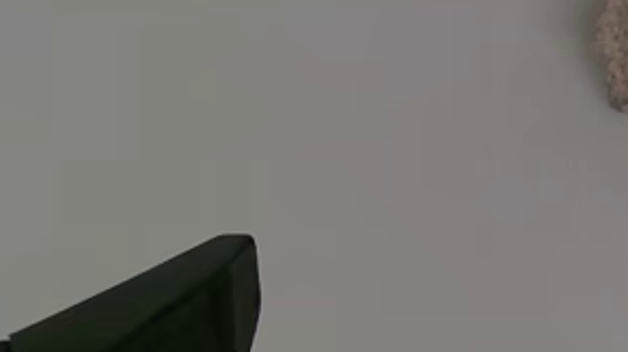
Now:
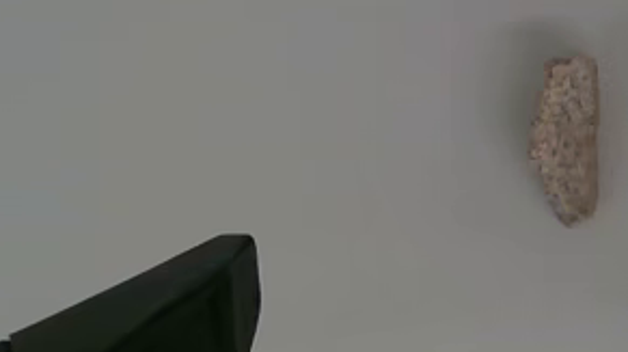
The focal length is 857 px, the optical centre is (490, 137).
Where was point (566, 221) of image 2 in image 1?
[619, 106]
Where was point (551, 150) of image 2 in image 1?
[613, 35]
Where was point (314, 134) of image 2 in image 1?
[409, 26]
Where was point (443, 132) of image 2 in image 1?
[518, 31]
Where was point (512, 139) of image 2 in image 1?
[576, 40]
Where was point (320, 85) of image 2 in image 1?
out of view
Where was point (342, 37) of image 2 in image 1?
out of view
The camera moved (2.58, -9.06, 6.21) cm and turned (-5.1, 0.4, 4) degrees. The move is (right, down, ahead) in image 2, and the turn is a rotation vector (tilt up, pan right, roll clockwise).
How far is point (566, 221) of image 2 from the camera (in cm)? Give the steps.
In image 1: (619, 106)
Lens distortion: small
Without the rotation = (619, 106) rotated by (5.1, -0.4, -4) degrees = (609, 20)
Disparity in y = 20 - 221 = -201 px
Pixels from centre = 20 - 137 = -117 px
Depth = (focal length * move down - pixels from centre * move ahead) / disparity = (857 * (-9.06) - (-117) * 6.21) / (-201) = (-7764.42 - (-726.57)) / (-201) = -7037.85 / (-201) = 35.0 cm
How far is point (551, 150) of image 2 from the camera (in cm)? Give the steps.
In image 1: (613, 35)
Lens distortion: small
Without the rotation = (613, 35) rotated by (5.1, -0.4, -4) degrees = (599, -52)
Disparity in y = -52 - 150 = -202 px
Pixels from centre = -52 - 137 = -189 px
Depth = (focal length * move down - pixels from centre * move ahead) / disparity = (857 * (-9.06) - (-189) * 6.21) / (-202) = (-7764.42 - (-1173.69)) / (-202) = -6590.73 / (-202) = 32.6 cm
